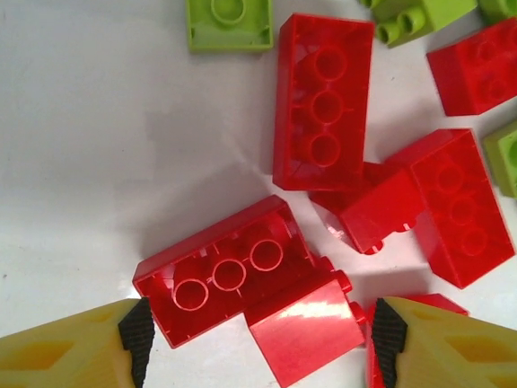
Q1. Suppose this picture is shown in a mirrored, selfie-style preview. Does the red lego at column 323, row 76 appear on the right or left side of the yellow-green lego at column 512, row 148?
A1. right

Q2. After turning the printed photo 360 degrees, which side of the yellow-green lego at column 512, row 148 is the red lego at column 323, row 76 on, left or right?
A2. left

